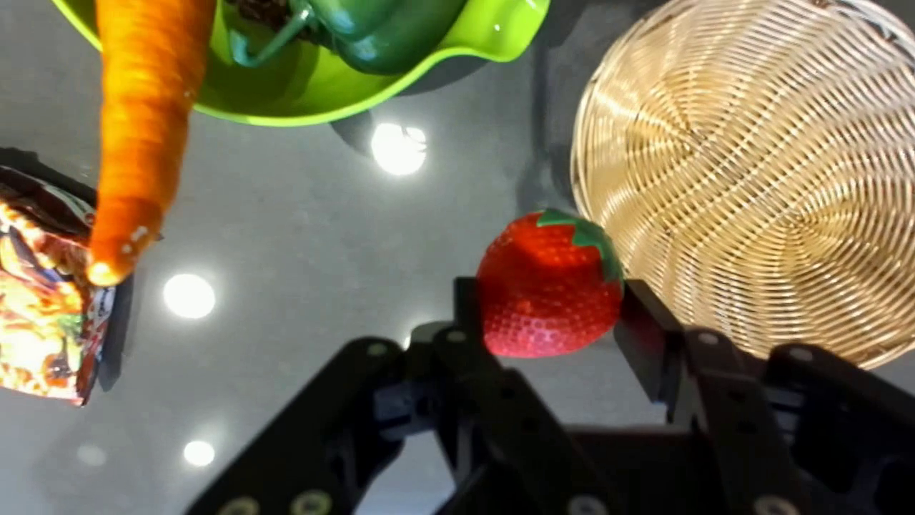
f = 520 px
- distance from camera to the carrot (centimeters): 18.1
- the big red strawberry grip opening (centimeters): 4.3
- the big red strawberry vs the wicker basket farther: wicker basket
